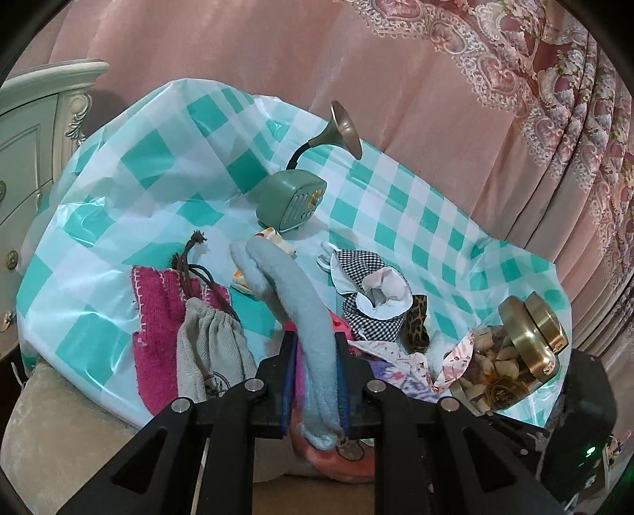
[INFO] camera proximity the point at (x=159, y=294) vs the point at (x=484, y=369): the point at (x=159, y=294)
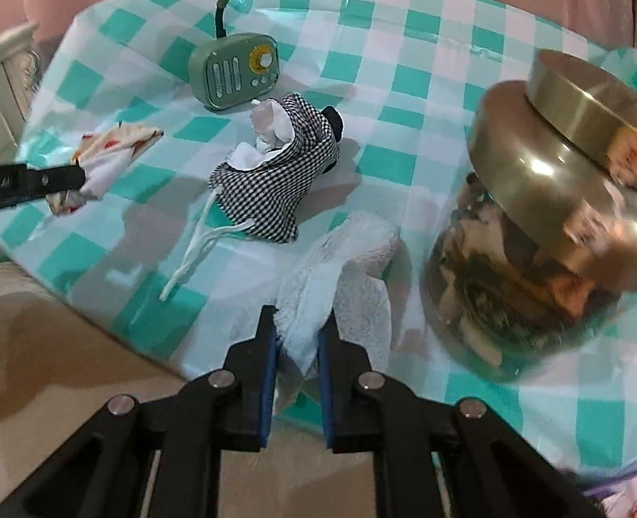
[INFO] camera proximity the point at (x=109, y=151) vs the point at (x=79, y=8): the point at (x=109, y=151)
